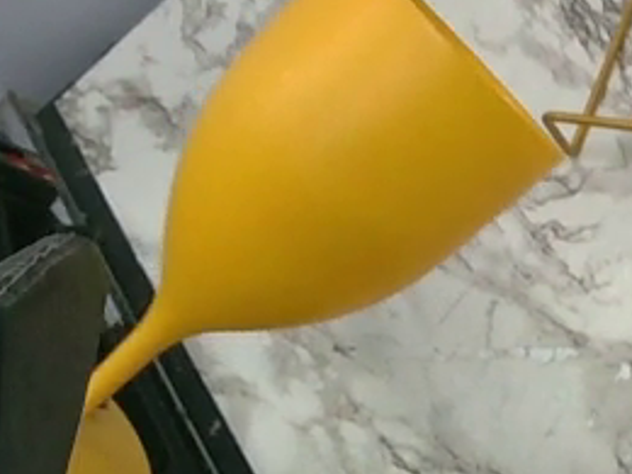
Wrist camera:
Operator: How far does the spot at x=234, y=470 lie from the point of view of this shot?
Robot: That's 52.9 cm.
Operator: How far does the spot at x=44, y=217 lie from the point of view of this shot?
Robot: That's 34.7 cm.
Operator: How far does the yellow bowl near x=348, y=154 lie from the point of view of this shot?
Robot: That's 22.1 cm.
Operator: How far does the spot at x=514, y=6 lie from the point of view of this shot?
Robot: That's 56.2 cm.
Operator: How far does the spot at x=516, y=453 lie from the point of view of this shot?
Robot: That's 44.6 cm.
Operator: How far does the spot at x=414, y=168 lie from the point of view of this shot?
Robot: That's 22.0 cm.
